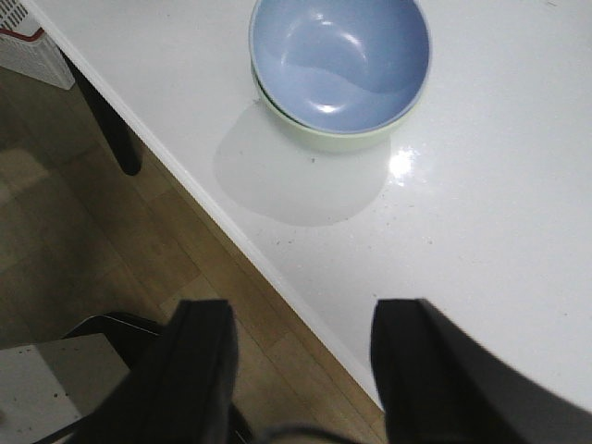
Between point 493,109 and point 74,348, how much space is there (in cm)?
72.9

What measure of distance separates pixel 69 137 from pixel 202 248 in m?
0.52

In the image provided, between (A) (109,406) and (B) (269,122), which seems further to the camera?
(B) (269,122)

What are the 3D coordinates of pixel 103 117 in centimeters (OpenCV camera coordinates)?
(-40.6, -19.9, 98.0)

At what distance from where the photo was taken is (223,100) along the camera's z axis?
39.9cm

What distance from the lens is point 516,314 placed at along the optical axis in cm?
33.0

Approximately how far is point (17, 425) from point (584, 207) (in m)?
0.63

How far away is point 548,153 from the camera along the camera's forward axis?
38.8 centimetres

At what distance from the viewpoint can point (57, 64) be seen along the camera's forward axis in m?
1.28

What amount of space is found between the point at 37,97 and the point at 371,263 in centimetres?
135.4

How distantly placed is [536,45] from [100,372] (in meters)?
0.77

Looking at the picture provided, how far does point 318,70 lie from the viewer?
387 mm

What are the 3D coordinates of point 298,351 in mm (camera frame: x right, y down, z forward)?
(12, 327, 1067)

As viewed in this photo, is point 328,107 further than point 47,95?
No

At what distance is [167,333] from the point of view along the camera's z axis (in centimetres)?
9.3

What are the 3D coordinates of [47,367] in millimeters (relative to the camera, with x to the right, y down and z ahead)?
(-353, 225, 661)

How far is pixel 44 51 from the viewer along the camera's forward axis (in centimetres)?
121.4

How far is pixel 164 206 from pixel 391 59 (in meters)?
0.95

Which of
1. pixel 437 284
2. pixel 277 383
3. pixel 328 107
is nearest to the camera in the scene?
pixel 437 284

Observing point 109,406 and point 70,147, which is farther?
point 70,147

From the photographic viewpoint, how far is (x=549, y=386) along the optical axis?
31.0cm

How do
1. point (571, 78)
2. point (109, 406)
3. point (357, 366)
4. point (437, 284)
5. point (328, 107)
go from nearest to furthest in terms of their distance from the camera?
point (109, 406) → point (357, 366) → point (437, 284) → point (328, 107) → point (571, 78)

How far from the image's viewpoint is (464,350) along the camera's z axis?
85 millimetres
